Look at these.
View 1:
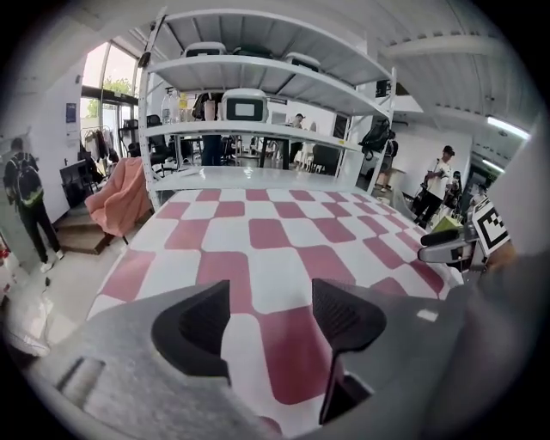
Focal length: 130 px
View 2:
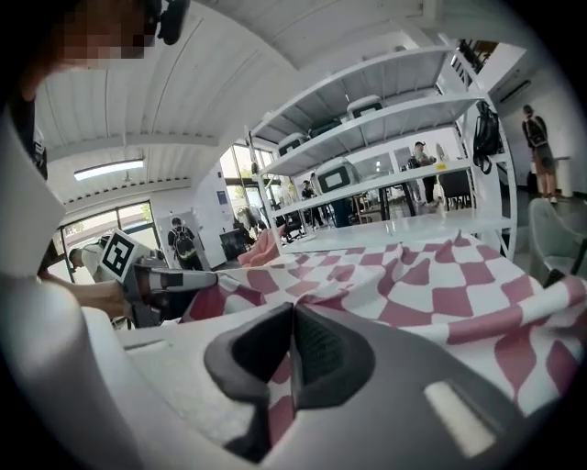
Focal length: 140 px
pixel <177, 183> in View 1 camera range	770 mm
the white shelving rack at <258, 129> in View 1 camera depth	704 mm
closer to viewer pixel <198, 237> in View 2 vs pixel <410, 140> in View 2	pixel <198, 237> in View 2
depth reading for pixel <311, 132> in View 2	1065 mm
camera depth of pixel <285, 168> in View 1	2032 mm
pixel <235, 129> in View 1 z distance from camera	683 mm
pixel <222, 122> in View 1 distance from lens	633 mm
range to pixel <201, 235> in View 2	3700 mm
